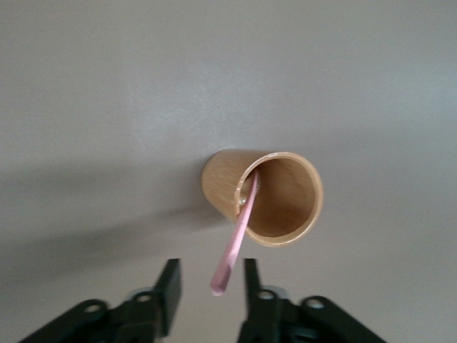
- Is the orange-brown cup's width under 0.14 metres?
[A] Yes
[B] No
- A
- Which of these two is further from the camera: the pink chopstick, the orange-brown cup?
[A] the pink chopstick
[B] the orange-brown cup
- B
